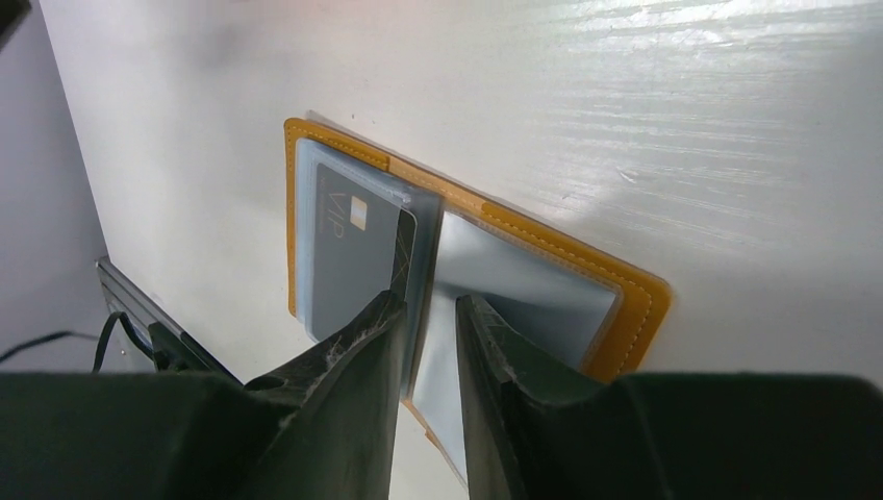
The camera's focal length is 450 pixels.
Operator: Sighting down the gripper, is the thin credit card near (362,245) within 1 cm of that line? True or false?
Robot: false
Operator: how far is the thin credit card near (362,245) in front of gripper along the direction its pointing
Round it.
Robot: 3 cm
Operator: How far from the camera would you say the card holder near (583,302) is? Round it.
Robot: 12 cm
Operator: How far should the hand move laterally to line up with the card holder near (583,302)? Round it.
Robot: 4 cm to the right
